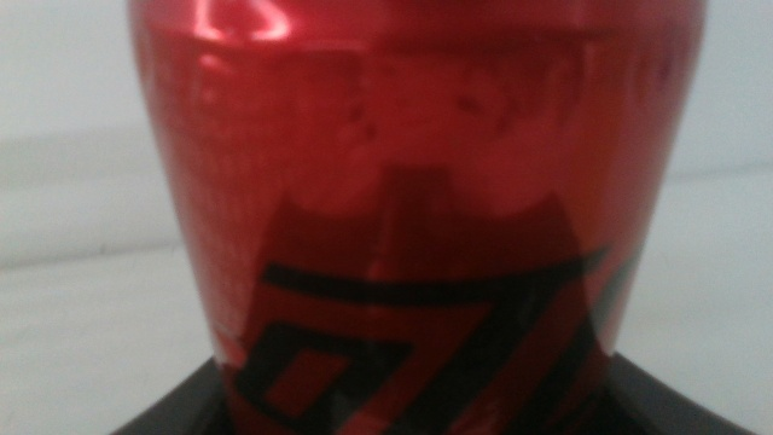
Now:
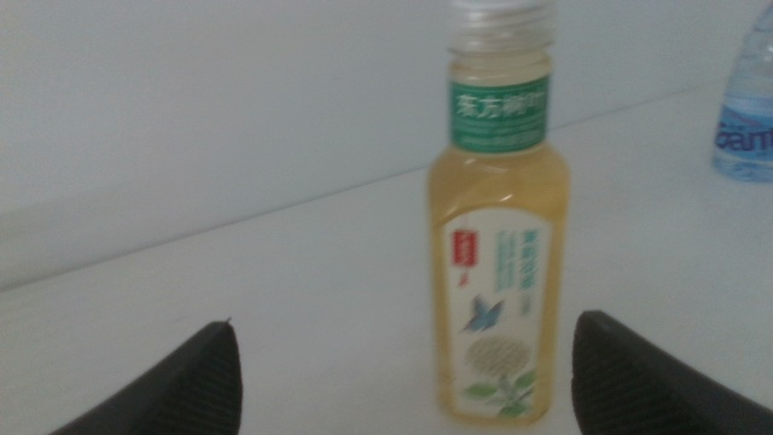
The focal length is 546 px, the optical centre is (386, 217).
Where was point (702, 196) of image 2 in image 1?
out of view
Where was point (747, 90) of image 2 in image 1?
out of view
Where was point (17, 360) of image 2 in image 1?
out of view
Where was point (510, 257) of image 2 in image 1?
out of view
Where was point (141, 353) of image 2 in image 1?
out of view
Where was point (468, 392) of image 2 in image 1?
out of view
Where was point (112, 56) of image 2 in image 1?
out of view
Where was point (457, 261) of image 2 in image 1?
out of view
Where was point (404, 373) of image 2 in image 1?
out of view
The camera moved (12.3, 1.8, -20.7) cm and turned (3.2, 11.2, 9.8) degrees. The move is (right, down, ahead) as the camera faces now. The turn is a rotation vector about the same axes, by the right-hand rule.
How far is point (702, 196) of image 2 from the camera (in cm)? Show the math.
Match in image 1: out of view, so can't triangulate
Estimated depth ≈ 48.3 cm
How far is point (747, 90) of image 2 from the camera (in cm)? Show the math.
Match in image 1: out of view, so can't triangulate
Estimated depth ≈ 43.2 cm
